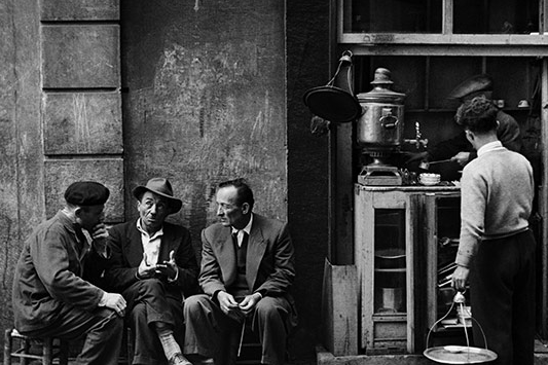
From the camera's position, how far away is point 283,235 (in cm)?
666

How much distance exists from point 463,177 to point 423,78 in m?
1.47

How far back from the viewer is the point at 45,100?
269 inches

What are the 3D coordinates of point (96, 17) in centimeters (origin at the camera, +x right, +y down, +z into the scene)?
(-137, -127, 679)

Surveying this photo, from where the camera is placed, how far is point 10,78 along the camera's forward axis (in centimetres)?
691

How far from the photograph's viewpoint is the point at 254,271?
21.6ft

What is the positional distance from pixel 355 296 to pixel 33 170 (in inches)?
107

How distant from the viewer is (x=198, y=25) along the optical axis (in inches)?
273

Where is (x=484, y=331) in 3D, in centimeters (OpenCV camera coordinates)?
(143, 101, 602)

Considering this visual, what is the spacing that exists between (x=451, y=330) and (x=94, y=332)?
2.65 m

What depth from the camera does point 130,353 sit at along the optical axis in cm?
650

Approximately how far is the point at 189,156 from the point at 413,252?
6.26 ft

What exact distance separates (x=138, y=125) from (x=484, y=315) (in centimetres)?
300

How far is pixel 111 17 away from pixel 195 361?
271 cm

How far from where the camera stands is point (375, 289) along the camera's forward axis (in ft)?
22.0

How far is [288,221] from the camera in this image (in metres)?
7.00

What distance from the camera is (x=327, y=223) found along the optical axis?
7003 millimetres

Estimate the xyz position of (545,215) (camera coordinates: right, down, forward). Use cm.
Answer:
(214, 26, 701)
